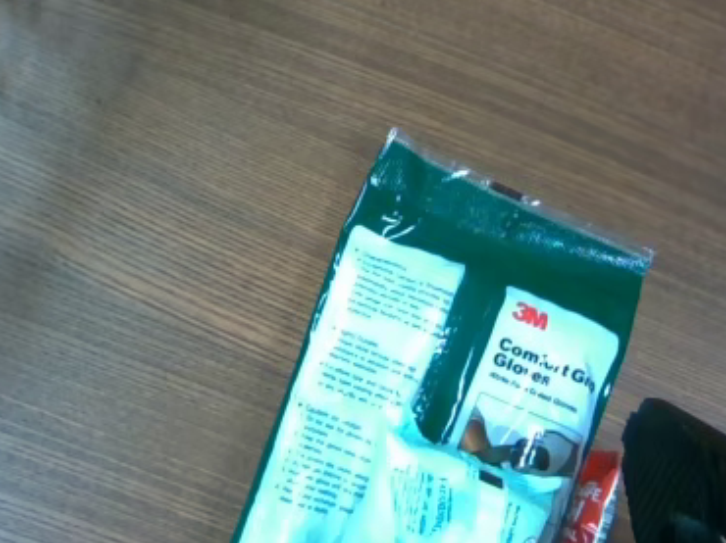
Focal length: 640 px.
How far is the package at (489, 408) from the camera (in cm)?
27.1
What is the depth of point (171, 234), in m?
0.280
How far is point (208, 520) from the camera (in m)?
0.261
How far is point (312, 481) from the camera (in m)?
0.248
